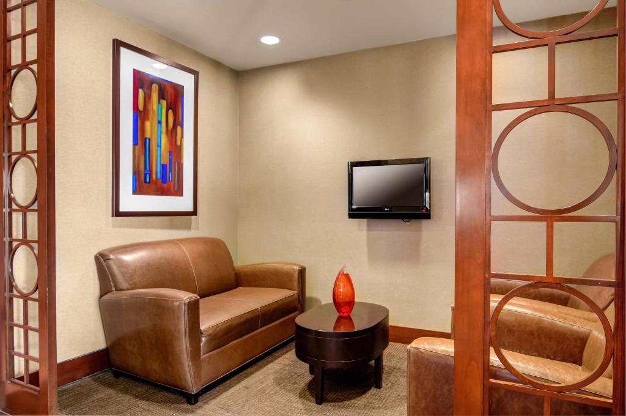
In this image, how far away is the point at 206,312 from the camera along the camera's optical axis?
2795 mm

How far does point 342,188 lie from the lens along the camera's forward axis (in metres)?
3.86

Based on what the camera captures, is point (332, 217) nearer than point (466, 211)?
No

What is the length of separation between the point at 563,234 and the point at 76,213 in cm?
354

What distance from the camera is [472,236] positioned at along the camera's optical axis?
130 cm

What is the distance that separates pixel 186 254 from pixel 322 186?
1.45 metres

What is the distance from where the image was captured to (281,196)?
13.7 feet

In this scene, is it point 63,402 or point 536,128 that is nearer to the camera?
point 63,402

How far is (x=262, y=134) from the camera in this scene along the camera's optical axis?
4277 mm

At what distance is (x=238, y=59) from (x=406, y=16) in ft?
5.80

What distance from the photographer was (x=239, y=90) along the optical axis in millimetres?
4402

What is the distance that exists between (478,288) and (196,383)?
1.87 m

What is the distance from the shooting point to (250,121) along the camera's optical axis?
434cm

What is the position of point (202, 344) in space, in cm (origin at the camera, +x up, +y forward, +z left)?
(-86, 248, 70)

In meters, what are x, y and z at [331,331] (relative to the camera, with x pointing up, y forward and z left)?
(-0.76, 2.42, -0.11)

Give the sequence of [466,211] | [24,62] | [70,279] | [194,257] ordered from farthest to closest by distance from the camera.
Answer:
1. [194,257]
2. [70,279]
3. [24,62]
4. [466,211]

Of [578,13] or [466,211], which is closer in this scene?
[466,211]

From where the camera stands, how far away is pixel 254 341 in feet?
9.78

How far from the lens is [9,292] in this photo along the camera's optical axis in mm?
2234

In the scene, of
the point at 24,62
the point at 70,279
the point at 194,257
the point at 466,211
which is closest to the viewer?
the point at 466,211

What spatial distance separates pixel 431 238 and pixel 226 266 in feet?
6.22

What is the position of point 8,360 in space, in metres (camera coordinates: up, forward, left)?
(-0.86, 2.24, 1.73)

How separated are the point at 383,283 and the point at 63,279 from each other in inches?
100
